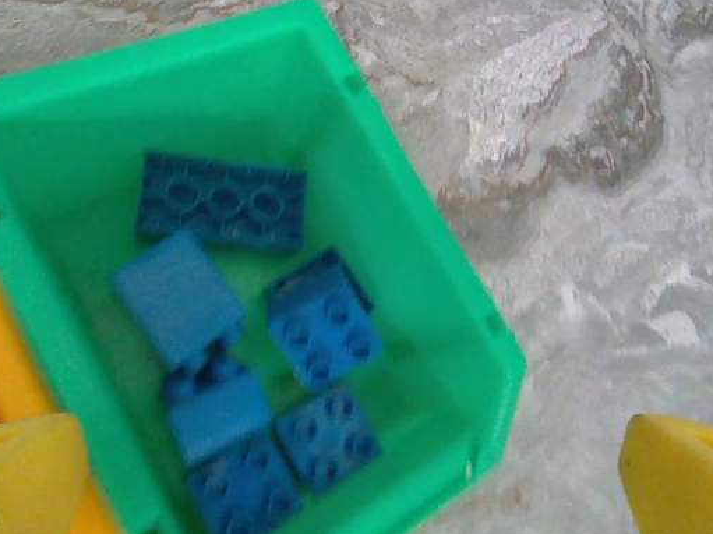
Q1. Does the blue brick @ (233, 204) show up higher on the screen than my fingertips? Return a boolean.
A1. true

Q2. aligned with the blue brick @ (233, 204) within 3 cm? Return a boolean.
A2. false

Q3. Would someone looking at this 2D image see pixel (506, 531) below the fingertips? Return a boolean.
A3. true

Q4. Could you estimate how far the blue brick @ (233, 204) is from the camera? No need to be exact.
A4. approx. 21 cm

